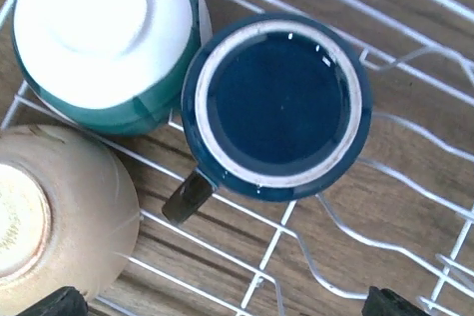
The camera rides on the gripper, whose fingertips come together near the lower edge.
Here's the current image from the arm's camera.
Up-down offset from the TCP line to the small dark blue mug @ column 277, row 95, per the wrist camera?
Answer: Target offset 0.032 meters up.
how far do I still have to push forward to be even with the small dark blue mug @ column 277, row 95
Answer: About 0.087 meters.
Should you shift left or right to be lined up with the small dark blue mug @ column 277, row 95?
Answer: That's right.
